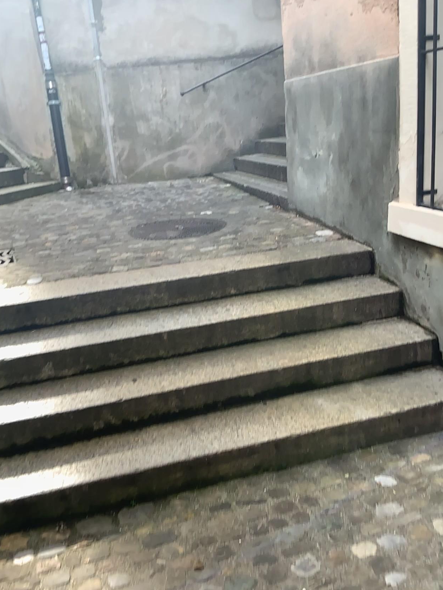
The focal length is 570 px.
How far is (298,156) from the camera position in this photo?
161 inches

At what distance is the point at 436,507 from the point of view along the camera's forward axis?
206cm

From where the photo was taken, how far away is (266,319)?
2864mm

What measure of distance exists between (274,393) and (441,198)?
4.10 feet

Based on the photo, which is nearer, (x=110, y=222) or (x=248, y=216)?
(x=248, y=216)

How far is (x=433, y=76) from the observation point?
8.63ft

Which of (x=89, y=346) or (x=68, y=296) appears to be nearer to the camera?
(x=89, y=346)

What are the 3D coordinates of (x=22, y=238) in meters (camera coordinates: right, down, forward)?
(-1.44, -0.41, 4.11)

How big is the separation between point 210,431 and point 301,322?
805 mm

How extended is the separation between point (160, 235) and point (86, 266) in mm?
721

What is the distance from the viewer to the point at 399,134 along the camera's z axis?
2781 mm

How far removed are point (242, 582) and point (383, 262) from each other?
6.37ft

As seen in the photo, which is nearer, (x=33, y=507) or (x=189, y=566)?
(x=189, y=566)

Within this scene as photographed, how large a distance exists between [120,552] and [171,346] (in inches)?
40.0

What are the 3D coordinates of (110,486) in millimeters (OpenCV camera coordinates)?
(-431, 743, 2227)

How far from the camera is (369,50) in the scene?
2957 millimetres

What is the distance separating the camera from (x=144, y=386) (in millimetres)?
2550

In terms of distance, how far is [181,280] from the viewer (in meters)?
2.99

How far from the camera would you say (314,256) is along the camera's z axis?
125 inches

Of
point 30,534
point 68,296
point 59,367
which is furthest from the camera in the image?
point 68,296

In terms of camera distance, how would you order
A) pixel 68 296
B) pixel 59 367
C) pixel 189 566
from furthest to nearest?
1. pixel 68 296
2. pixel 59 367
3. pixel 189 566

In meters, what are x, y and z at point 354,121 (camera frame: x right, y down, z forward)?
(0.77, -1.01, 3.25)

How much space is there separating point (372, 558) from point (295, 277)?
1.58 metres
